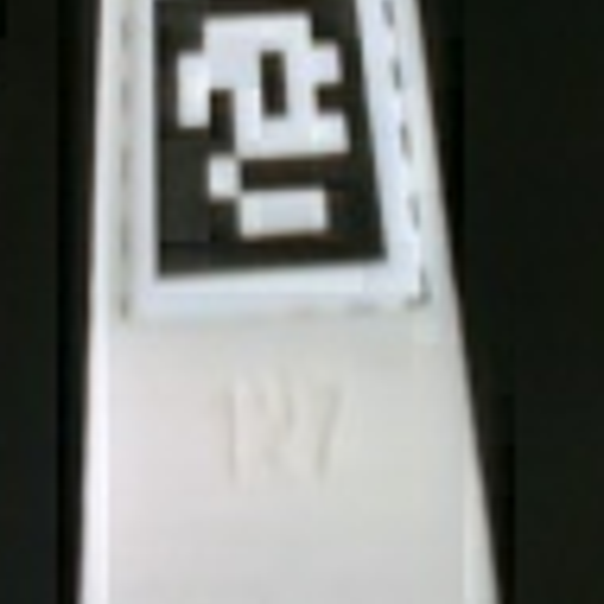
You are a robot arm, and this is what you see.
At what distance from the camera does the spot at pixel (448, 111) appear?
approx. 0.145 metres
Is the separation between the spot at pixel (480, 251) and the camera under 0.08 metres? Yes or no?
no
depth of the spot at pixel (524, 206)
approx. 0.140 metres
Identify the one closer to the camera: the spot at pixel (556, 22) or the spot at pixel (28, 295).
the spot at pixel (28, 295)
